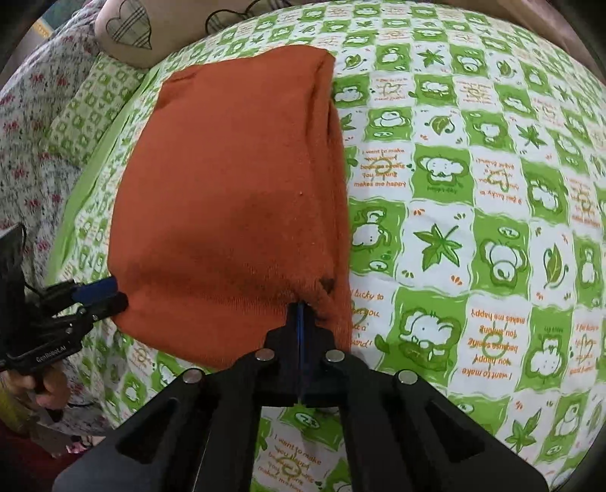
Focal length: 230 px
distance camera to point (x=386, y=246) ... 11.9 centimeters.
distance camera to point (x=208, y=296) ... 12.9 centimeters.
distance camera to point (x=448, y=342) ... 8.6 centimeters.
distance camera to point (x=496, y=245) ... 9.0 centimeters.
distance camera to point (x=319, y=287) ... 10.4 centimeters.
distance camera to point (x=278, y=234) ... 11.3 centimeters.
